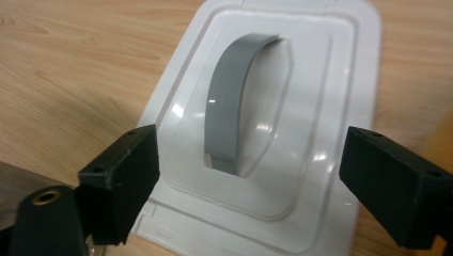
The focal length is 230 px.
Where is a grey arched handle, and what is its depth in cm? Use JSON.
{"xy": [232, 107], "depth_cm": 14.5}
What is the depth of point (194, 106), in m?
0.202
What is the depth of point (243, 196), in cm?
16.4
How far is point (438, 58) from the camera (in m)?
0.175
